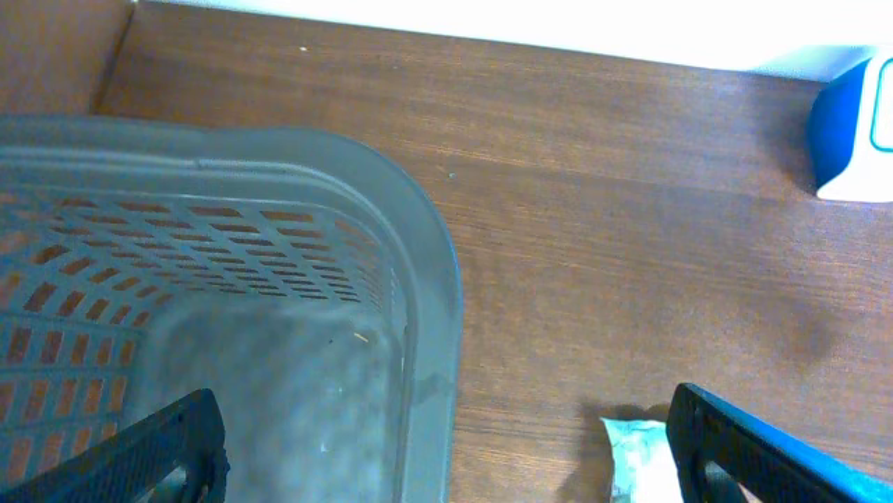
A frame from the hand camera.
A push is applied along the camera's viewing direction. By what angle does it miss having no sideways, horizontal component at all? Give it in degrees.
15
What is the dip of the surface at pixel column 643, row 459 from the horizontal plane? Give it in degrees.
13
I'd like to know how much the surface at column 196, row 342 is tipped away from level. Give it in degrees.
1
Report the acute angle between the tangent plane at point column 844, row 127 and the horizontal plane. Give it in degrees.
80
